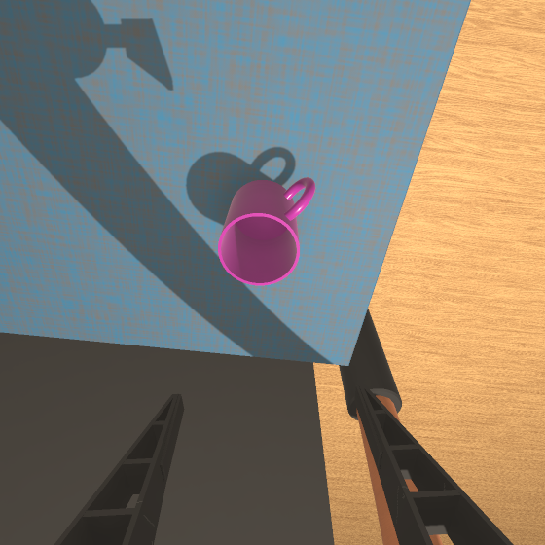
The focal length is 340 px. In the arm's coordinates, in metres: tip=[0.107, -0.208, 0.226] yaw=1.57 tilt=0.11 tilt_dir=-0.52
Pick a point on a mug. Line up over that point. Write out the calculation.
Mug: pixel (261, 237)
Going straight down, the gripper lands at: (274, 219)
Offset right in the image ≈ -0.019 m
Offset up in the image ≈ -0.066 m
Image right, in the arm's axes = (cos(yaw), sin(yaw)) = (cos(1.57), sin(1.57)) = (0.001, 1.000)
Image up, in the arm's axes = (-sin(yaw), cos(yaw)) = (-1.000, 0.001)
Move = offset right · image right + offset up · image up = -0.019 · (0.001, 1.000) + (-0.066) · (-1.000, 0.001) = (0.066, -0.019) m
New position = tip + move = (0.107, -0.208) + (0.066, -0.019) = (0.173, -0.227) m
Distance to move = √(0.066² + (-0.019)²) = 0.069 m
Already lined up (within 0.02 m)? 0.069 ≥ 0.02, so no
